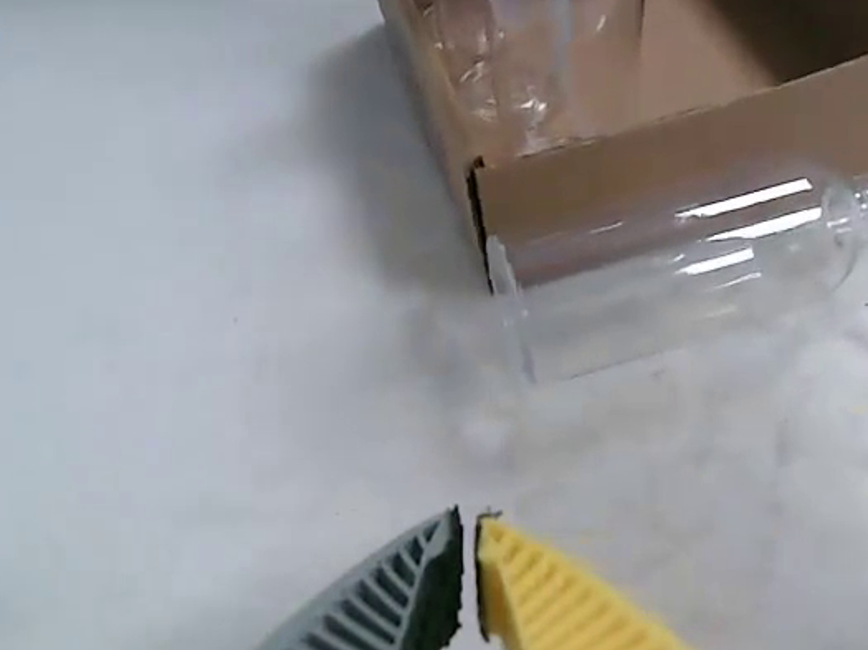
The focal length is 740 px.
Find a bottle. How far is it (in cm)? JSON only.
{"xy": [734, 252], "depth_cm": 23.3}
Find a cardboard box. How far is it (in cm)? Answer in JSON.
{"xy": [855, 80], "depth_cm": 19.7}
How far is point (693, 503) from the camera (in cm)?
19.2
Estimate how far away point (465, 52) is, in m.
0.274
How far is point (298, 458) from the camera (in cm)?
20.5
